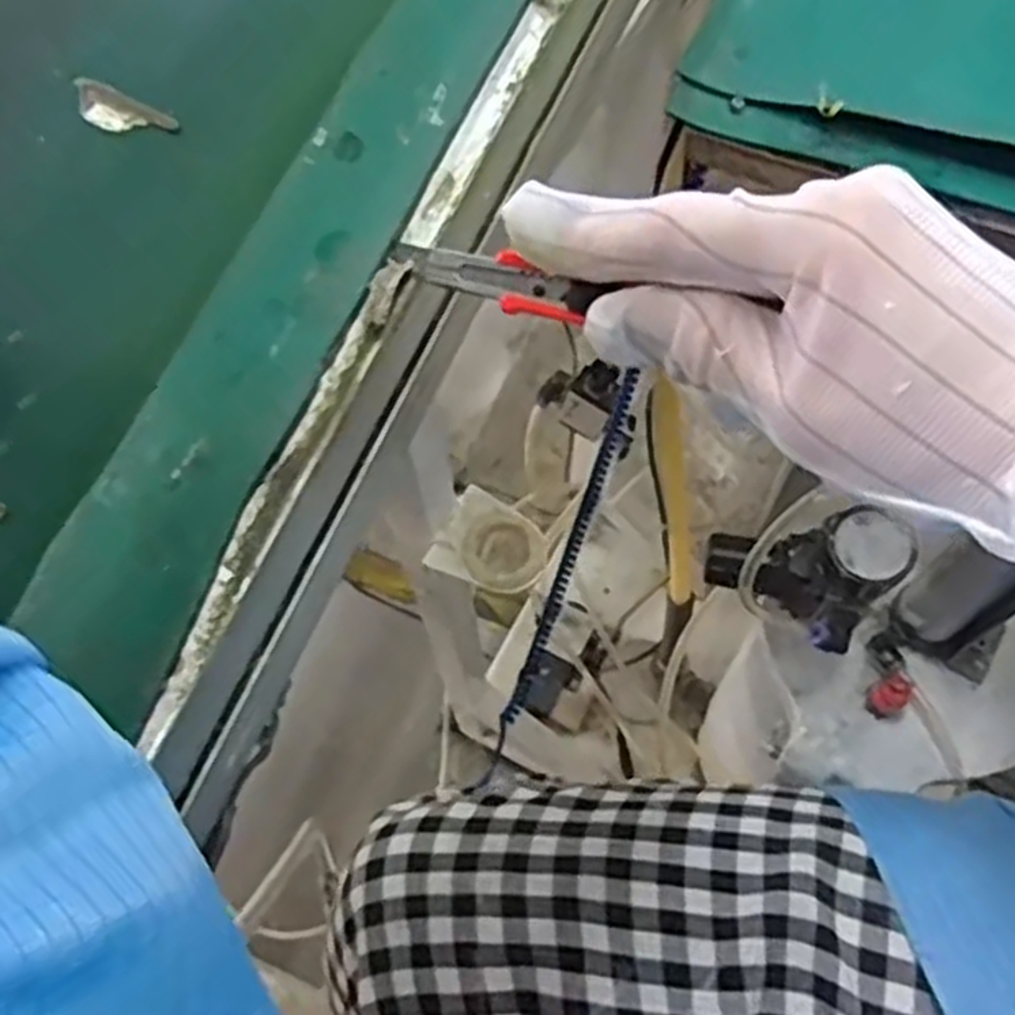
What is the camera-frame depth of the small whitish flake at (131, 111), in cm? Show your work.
Opposite edges: (74, 79), (177, 130)
Actual size across the line of sight: about 3.7 cm
Size in pixels = sqrt((177 - 74)^2 + (130 - 79)^2) = 115 px
Focal length: about 990 px
Distance from the camera = focal length * actual size / size in pixels = 990 * 3.7 / 115 = 31.9 cm
